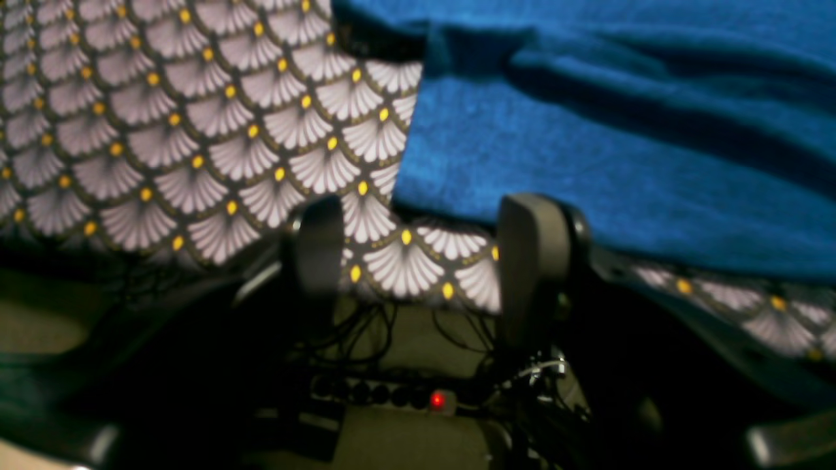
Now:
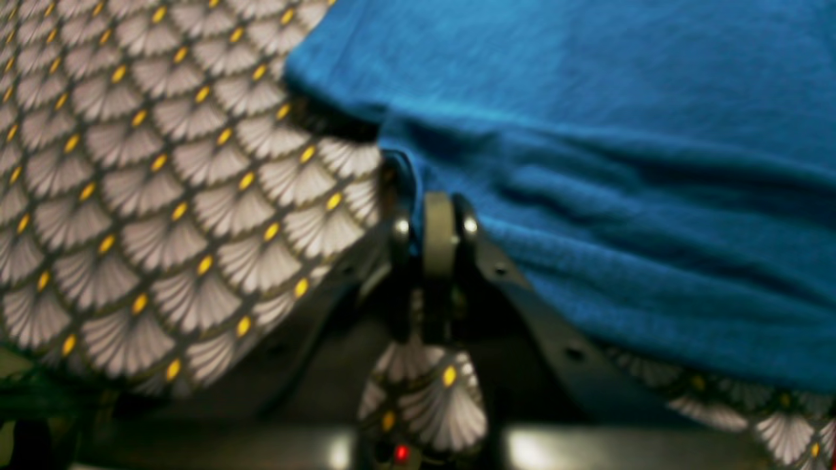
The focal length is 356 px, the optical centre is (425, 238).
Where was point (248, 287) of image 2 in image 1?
[318, 190]
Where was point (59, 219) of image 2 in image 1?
[153, 143]
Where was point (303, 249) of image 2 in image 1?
[361, 157]
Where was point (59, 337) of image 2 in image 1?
[168, 238]
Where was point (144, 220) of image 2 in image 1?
[225, 140]
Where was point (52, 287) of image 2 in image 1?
[155, 199]
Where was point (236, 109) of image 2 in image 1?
[290, 40]
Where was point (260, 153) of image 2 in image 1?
[315, 76]
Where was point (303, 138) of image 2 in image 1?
[351, 62]
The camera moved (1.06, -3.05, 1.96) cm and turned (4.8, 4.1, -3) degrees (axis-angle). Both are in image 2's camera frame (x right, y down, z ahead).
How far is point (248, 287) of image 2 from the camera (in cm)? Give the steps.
Match in image 1: (318, 190)
Lens distortion: small
Corrected for the turn = (318, 190) rotated by (-4.8, -4.1, 3) degrees = (293, 213)
Shift in y = 213 - 287 = -74 px
Pixels from centre = 213 - 238 = -25 px
Depth = (focal length * move down - pixels from centre * move ahead) / shift = (356 * (-3.05) - (-25) * 1.96) / (-74) = (-1085.8 - (-49)) / (-74) = -1036.8 / (-74) = 14.0 cm
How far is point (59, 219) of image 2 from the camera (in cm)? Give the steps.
Match in image 1: (153, 143)
Lens distortion: small
Corrected for the turn = (153, 143) rotated by (-4.8, -4.1, 3) degrees = (122, 155)
Shift in y = 155 - 219 = -64 px
Pixels from centre = 155 - 238 = -83 px
Depth = (focal length * move down - pixels from centre * move ahead) / shift = (356 * (-3.05) - (-83) * 1.96) / (-64) = (-1085.8 - (-162.68)) / (-64) = -923.12 / (-64) = 14.4 cm
